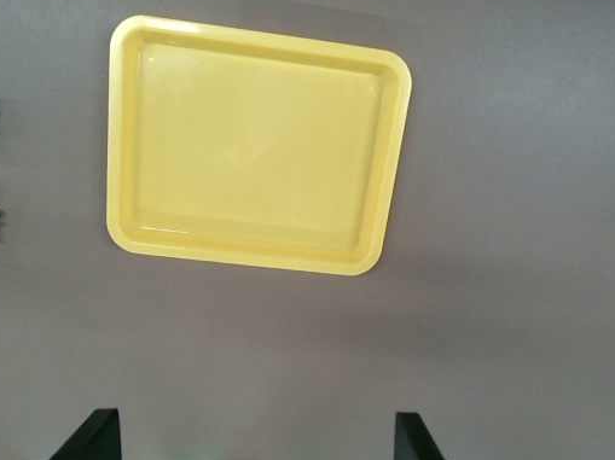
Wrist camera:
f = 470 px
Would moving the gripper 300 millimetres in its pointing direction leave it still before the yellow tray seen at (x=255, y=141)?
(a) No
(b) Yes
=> (b) Yes
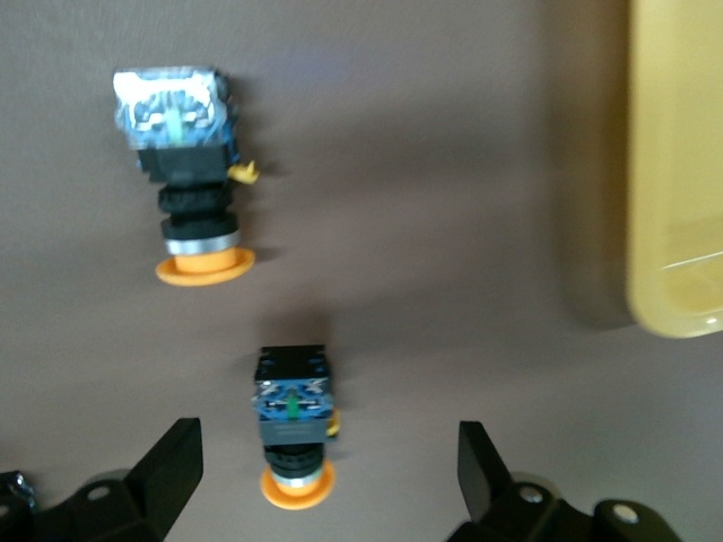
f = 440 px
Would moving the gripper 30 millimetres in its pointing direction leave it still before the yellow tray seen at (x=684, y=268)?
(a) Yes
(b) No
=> (a) Yes
